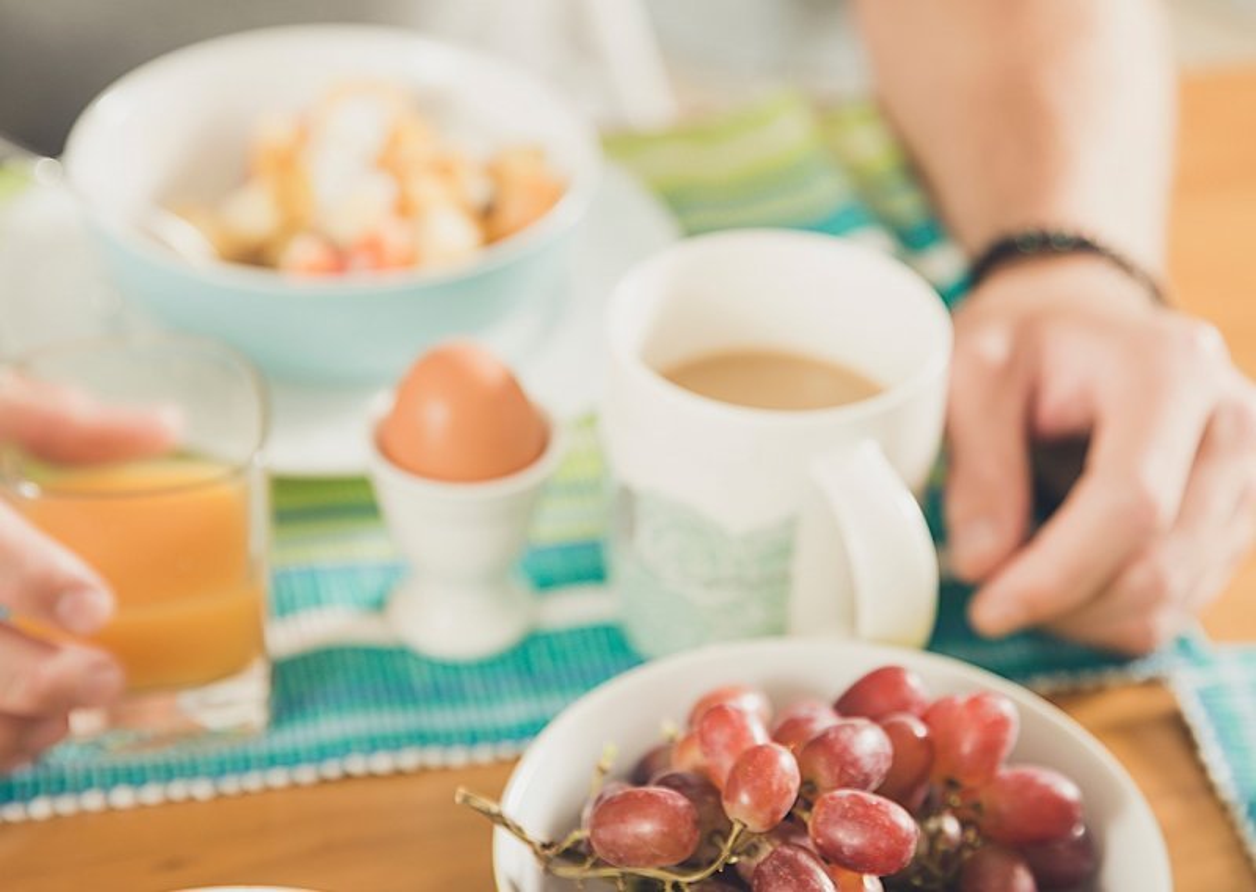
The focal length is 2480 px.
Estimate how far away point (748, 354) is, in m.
0.702
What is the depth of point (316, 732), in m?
0.650
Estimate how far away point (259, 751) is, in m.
0.643
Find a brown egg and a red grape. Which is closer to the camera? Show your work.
Brown egg: at (462, 418), depth ≈ 65.4 cm
Red grape: at (1029, 806), depth ≈ 56.6 cm
Comparison: 56.6 < 65.4
Closer: red grape
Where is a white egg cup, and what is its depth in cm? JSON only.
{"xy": [462, 555], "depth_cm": 67.0}
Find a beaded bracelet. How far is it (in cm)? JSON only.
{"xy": [1055, 248], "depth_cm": 79.1}
